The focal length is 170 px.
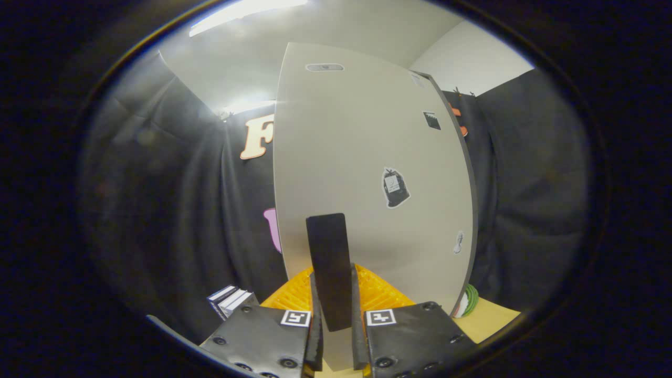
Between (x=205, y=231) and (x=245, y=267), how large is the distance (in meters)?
0.305

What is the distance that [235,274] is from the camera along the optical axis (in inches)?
29.36

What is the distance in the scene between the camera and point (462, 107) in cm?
73.3

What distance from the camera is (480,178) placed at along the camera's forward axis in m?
0.727

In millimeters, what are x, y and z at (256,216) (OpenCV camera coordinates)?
(-411, 115, 771)

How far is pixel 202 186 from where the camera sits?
0.661 meters

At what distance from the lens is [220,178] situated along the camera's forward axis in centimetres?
79.4

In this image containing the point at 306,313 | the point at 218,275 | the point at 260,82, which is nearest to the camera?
the point at 306,313

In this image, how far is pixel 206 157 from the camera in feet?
2.241

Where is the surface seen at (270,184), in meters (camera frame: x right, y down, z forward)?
(-0.342, -0.065, 0.786)

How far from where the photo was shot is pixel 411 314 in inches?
2.40

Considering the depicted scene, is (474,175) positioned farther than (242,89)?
No

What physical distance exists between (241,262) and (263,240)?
0.231 m

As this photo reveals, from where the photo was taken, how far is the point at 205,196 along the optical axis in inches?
26.54

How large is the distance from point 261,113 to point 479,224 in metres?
1.514

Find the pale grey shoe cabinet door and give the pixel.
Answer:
(362,157)

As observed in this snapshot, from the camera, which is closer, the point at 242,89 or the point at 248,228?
the point at 248,228

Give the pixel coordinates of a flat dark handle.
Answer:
[328, 247]

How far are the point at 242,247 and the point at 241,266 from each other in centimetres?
14.0
